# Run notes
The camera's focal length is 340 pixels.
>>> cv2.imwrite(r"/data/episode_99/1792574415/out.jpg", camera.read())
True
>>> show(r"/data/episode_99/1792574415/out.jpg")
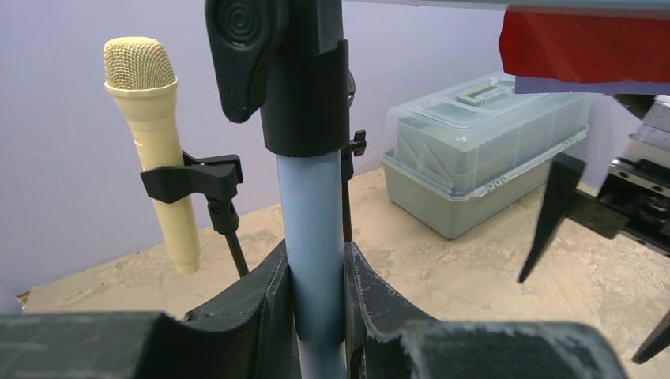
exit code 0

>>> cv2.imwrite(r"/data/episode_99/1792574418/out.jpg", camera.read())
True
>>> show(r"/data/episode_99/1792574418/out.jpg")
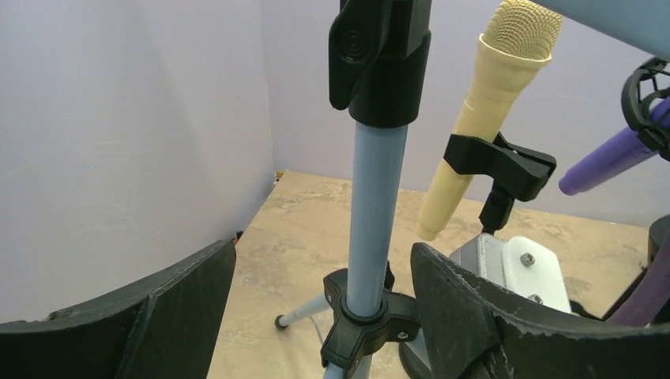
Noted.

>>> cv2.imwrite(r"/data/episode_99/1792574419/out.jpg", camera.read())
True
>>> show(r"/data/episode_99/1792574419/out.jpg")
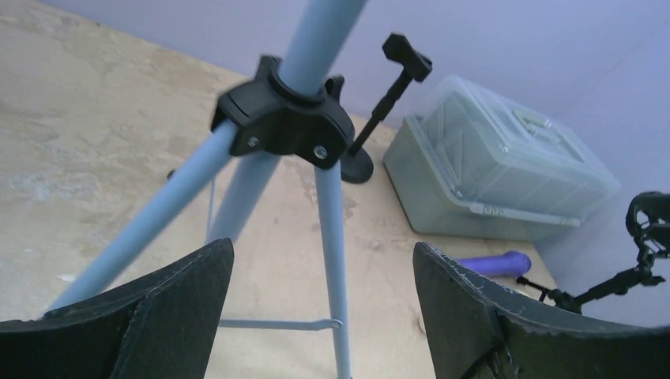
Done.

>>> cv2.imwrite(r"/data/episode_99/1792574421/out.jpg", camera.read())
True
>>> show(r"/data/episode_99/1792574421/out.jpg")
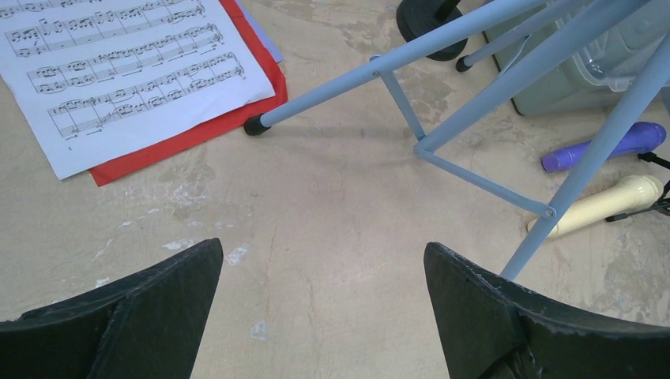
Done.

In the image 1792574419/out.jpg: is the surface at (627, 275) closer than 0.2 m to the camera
No.
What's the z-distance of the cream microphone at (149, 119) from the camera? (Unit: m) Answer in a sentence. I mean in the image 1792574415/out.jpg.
The distance from the camera to the cream microphone at (149, 119) is 0.262 m.
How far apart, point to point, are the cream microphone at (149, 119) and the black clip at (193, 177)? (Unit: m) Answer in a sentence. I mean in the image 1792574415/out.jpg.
The black clip at (193, 177) lies at a distance from the cream microphone at (149, 119) of about 0.059 m.
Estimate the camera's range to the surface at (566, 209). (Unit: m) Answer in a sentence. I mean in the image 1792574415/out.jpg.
The picture puts the surface at (566, 209) at a depth of 0.273 m.
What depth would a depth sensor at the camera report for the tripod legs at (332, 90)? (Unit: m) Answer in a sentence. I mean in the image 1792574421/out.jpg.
The tripod legs at (332, 90) have a depth from the camera of 0.271 m.
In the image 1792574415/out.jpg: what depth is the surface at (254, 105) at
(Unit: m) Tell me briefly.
The depth of the surface at (254, 105) is 0.078 m.
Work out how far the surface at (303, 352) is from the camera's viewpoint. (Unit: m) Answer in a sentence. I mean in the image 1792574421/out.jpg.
Along the camera's viewing axis, the surface at (303, 352) is 0.306 m out.
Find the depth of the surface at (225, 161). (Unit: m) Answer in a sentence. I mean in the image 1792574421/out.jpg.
The distance from the camera to the surface at (225, 161) is 0.334 m.
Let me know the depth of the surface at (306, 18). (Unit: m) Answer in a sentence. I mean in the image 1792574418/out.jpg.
The z-distance from the camera to the surface at (306, 18) is 0.607 m.
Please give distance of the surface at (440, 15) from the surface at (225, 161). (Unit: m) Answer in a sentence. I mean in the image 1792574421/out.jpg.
The 3D distance between the surface at (440, 15) and the surface at (225, 161) comes to 0.350 m.
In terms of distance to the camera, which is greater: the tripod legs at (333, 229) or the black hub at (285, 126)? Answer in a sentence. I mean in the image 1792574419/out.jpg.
Comparing the black hub at (285, 126) and the tripod legs at (333, 229), the more distant object is the tripod legs.
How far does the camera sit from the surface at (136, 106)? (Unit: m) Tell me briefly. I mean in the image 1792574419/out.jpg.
The surface at (136, 106) is at a depth of 0.472 m.
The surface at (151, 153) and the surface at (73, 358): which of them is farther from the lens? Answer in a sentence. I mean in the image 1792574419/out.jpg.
Of the surface at (151, 153) and the surface at (73, 358), the camera is farther from the surface at (151, 153).
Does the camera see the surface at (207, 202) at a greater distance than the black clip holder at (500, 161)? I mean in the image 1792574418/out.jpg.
Yes.
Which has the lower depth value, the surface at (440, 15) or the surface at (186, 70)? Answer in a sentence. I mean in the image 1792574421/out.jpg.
Of the surface at (440, 15) and the surface at (186, 70), the lower depth value goes to the surface at (186, 70).
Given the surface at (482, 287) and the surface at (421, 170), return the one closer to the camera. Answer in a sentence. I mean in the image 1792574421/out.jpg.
Looking at the surface at (482, 287) and the surface at (421, 170), the camera sits closer to the surface at (482, 287).
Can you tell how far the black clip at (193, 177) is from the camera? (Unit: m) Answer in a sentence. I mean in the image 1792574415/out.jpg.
The range from the camera to the black clip at (193, 177) is 0.294 m.
